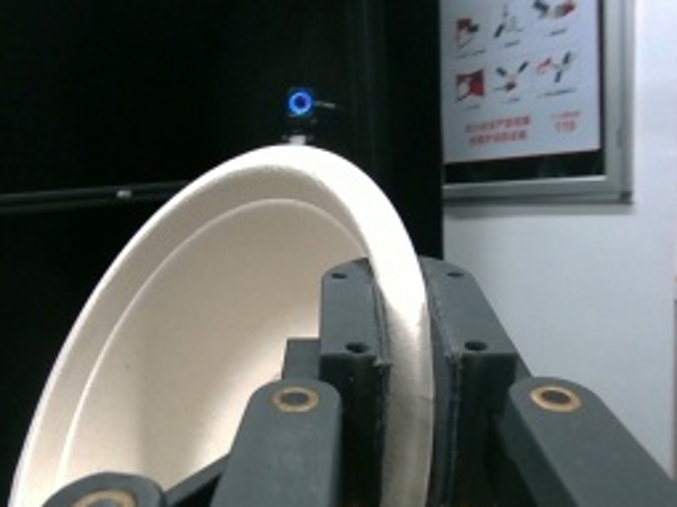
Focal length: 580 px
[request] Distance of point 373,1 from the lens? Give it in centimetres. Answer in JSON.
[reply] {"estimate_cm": 151.1}
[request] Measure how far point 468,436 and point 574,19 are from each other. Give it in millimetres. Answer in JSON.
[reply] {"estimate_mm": 1552}
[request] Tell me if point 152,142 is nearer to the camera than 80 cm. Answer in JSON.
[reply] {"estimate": false}
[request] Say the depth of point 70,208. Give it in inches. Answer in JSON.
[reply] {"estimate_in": 48.6}
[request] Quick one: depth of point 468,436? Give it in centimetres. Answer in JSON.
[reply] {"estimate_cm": 7.8}
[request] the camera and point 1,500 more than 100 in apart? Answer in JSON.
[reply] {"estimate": false}
